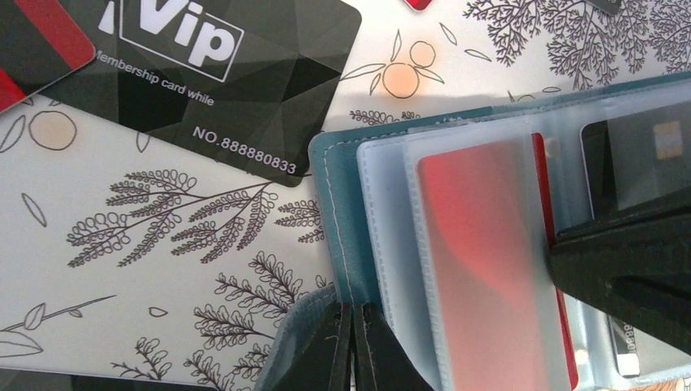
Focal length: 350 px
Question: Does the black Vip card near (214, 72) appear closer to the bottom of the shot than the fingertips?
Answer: No.

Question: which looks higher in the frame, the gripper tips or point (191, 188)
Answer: Point (191, 188).

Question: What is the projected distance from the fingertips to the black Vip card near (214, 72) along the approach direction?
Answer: 2.2 centimetres.

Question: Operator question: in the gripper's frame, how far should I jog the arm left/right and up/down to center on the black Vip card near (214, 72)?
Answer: Left by 3.6 centimetres; up by 6.2 centimetres.

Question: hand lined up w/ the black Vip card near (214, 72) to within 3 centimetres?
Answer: No

